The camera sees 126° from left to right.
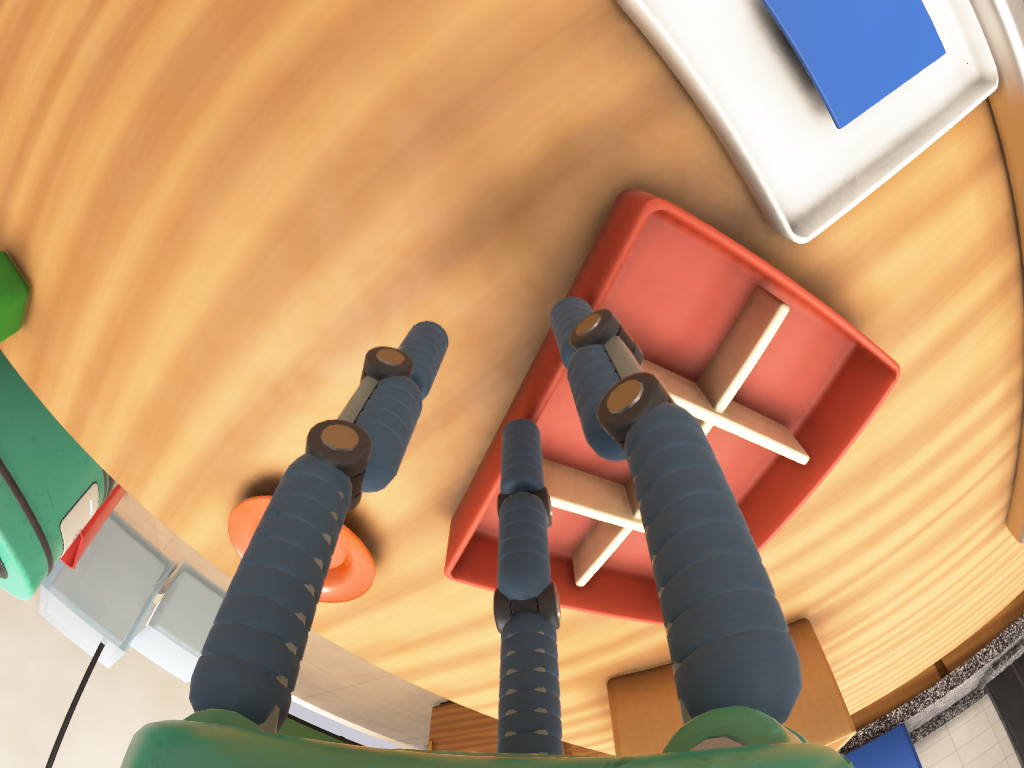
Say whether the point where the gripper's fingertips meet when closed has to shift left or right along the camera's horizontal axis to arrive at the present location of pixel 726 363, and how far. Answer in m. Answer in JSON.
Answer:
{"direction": "right", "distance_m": 0.105}

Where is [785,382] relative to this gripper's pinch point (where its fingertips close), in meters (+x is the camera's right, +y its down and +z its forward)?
(0.155, 0.000, 0.062)

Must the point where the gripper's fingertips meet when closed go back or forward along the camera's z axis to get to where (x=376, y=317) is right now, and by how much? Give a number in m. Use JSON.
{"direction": "forward", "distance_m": 0.050}

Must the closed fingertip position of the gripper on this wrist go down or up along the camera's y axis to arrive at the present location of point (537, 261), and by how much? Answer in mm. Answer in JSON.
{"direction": "up", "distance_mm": 54}

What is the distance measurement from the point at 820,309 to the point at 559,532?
0.198 metres

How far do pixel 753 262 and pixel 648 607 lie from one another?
0.232m

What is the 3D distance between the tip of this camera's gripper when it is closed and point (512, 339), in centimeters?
6.0

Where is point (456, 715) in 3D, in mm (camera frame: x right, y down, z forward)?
(-312, 1861, 2140)

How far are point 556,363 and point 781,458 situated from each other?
0.169 metres

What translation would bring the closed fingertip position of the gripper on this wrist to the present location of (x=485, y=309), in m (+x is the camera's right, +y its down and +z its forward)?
(-0.010, -0.034, 0.049)

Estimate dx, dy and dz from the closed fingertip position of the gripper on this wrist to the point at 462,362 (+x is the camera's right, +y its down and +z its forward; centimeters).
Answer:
(-2.2, -0.9, 6.2)

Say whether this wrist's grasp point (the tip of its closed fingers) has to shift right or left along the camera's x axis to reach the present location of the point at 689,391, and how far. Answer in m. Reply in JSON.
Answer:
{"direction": "right", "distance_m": 0.087}

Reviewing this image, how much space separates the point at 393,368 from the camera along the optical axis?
0.425ft

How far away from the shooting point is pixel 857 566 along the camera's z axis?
330mm

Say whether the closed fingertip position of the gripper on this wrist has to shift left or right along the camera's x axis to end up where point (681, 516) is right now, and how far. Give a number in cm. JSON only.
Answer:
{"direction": "right", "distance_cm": 2.6}

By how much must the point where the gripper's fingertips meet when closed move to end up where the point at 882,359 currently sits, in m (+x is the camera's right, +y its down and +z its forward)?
(0.184, -0.011, 0.011)

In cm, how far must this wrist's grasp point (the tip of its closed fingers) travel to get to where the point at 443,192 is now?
8.9

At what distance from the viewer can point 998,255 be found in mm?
186

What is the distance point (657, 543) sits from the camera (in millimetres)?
63

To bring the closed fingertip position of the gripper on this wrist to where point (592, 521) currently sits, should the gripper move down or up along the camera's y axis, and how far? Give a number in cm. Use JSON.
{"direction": "down", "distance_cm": 8.6}
